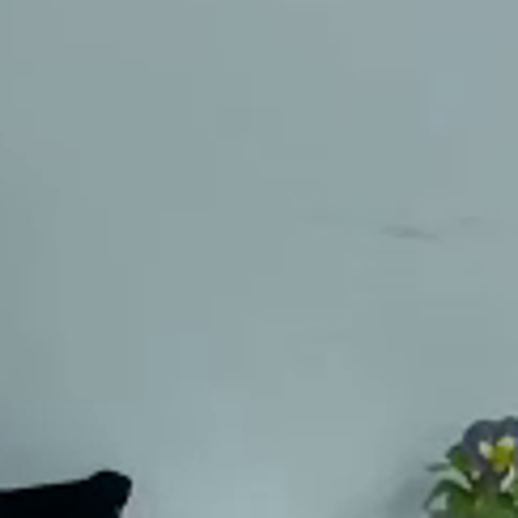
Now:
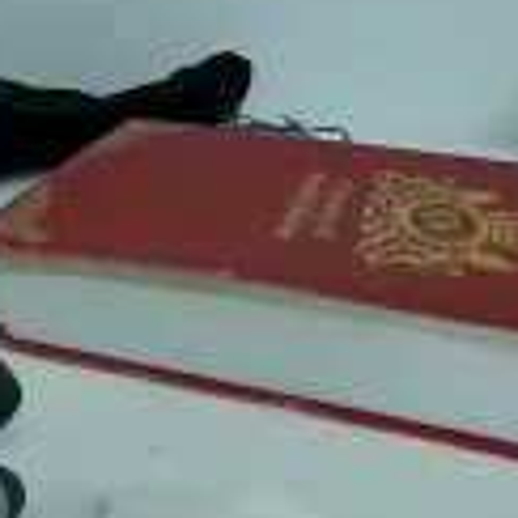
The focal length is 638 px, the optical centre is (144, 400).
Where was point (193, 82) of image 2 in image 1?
[80, 494]
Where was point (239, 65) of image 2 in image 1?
[120, 481]
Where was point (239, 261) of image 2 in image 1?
out of view
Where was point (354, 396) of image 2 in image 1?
out of view
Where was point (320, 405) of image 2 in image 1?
out of view
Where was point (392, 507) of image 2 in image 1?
out of view
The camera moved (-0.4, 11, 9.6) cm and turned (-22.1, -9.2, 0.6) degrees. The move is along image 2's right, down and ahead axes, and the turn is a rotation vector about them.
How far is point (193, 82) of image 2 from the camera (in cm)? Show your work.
In image 1: (80, 494)
Lens distortion: too large to triangulate
Depth by eye ≈ 44.6 cm
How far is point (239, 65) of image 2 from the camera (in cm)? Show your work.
In image 1: (120, 481)
Lens distortion: too large to triangulate
Depth by eye ≈ 44.9 cm
